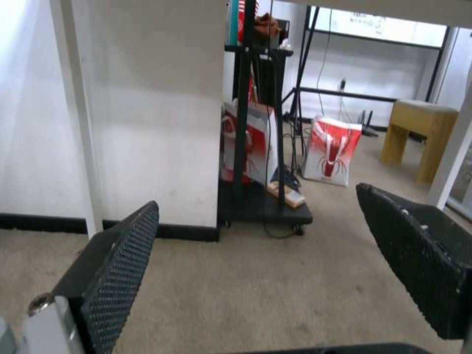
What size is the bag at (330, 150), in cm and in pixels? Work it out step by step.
Actual span ≈ 27.1 cm
Opposite edges: (307, 145), (352, 155)
Span in the image = sqrt((352 - 307)^2 + (155 - 145)^2) = 46 px
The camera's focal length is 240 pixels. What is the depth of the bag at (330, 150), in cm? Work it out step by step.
Depth = focal length * actual span / span in the image = 240 * 27.1 / 46 = 141.4 cm
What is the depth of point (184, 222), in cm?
93.6
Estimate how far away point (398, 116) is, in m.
1.90
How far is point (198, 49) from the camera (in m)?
0.75
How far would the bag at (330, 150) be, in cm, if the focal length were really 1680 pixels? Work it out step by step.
Depth = focal length * actual span / span in the image = 1680 * 27.1 / 46 = 989.7 cm
